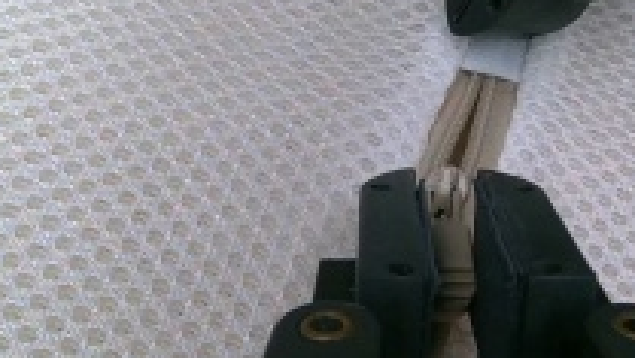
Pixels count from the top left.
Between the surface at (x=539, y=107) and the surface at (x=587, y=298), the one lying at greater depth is the surface at (x=539, y=107).
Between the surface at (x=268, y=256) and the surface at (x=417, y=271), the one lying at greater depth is the surface at (x=268, y=256).
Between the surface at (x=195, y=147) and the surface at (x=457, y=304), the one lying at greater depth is the surface at (x=195, y=147).
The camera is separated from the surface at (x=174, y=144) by 12.6 centimeters.
